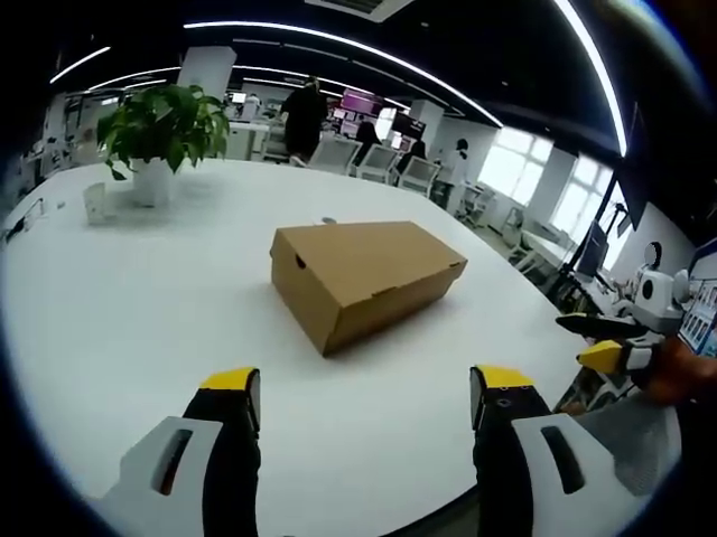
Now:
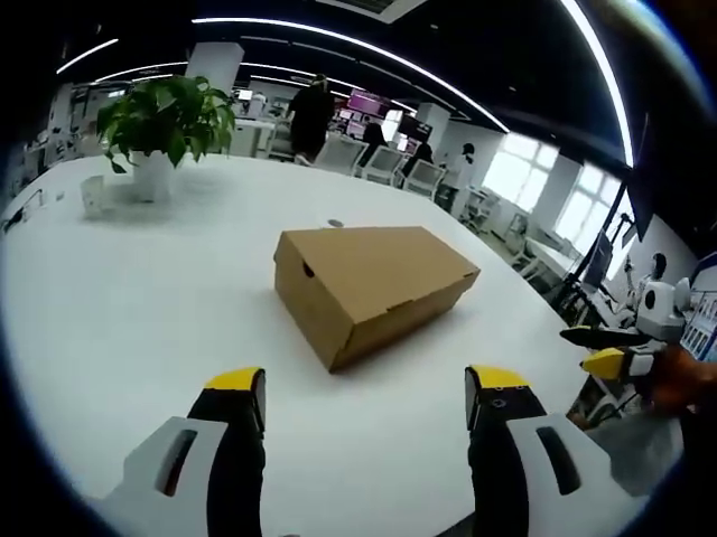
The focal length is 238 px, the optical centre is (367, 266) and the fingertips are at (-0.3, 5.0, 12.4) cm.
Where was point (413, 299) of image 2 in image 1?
[398, 286]
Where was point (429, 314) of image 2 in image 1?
[421, 302]
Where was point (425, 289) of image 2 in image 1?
[410, 277]
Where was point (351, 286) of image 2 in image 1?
[340, 275]
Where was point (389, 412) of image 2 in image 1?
[381, 394]
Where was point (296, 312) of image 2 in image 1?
[291, 303]
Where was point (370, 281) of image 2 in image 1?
[358, 270]
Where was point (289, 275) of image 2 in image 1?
[284, 268]
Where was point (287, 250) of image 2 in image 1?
[281, 245]
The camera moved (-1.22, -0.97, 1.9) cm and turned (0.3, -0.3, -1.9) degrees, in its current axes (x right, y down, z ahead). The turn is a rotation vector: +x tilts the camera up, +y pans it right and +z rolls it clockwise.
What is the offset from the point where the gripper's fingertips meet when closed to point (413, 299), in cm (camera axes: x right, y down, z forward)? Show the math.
Match in image 1: (398, 286)
Lens distortion: too large to triangulate
Depth by eye ~ 24.7 cm
Right of the camera ~ 5.0 cm
Down from the camera ~ 3.5 cm
Offset = (right, down, depth) - fingertips = (5.0, 3.5, 24.7) - (-0.3, 5.0, 12.4) = (5.3, -1.5, 12.3) cm
Would closing now pinch that exact spot? no
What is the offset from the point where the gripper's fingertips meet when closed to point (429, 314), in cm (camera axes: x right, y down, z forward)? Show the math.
Match in image 1: (421, 302)
Lens distortion: too large to triangulate
Depth by eye ~ 34.0 cm
Right of the camera ~ 9.3 cm
Down from the camera ~ 7.2 cm
Offset = (right, down, depth) - fingertips = (9.3, 7.2, 34.0) - (-0.3, 5.0, 12.4) = (9.6, 2.2, 21.6) cm
Would closing now pinch that exact spot? no
